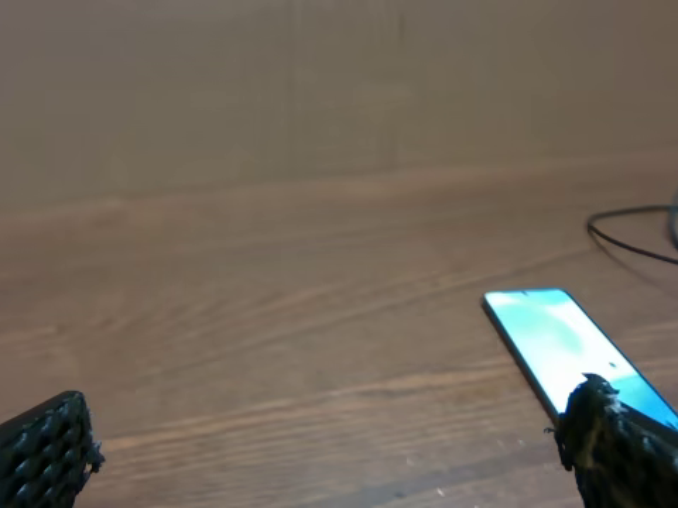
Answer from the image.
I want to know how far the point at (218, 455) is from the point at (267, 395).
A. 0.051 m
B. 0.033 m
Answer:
A. 0.051 m
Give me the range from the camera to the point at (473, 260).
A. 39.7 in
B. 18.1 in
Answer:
B. 18.1 in
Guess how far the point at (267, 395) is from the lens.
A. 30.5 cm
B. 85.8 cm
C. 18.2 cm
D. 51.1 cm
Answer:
A. 30.5 cm
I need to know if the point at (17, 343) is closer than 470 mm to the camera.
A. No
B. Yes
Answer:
B. Yes
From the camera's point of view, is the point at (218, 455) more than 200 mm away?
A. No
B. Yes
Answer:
B. Yes
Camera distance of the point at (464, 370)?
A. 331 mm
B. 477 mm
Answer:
A. 331 mm
